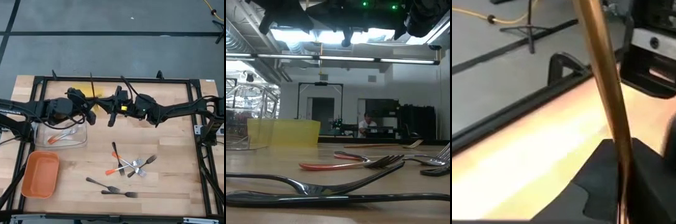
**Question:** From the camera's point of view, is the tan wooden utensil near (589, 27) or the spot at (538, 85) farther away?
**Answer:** the spot at (538, 85)

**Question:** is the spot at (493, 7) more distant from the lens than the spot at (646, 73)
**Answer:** yes

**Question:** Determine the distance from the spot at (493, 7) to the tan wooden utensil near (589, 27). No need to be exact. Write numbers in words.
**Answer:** one hundred twenty-two inches

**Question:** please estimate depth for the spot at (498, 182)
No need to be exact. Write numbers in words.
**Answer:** seventeen inches

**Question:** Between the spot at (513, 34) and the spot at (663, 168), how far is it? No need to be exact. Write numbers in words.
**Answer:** one hundred three inches

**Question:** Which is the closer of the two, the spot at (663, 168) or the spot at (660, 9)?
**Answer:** the spot at (663, 168)

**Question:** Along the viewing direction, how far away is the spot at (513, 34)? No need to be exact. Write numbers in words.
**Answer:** one hundred two inches

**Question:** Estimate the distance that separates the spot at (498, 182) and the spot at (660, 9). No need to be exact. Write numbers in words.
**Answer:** thirteen inches

